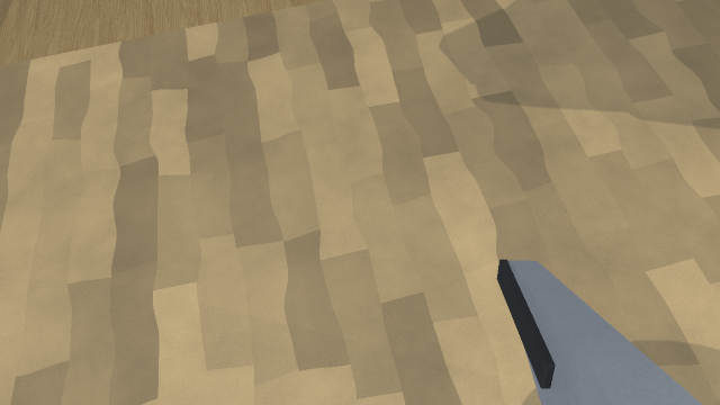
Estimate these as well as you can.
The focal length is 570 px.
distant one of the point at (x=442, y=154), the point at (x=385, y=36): the point at (x=385, y=36)
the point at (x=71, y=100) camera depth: 37.7 cm
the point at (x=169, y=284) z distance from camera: 29.5 cm
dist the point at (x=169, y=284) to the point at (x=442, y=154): 16.6 cm
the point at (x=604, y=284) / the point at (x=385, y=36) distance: 21.5 cm
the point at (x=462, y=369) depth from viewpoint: 25.9 cm
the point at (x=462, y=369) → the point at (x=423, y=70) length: 19.5 cm
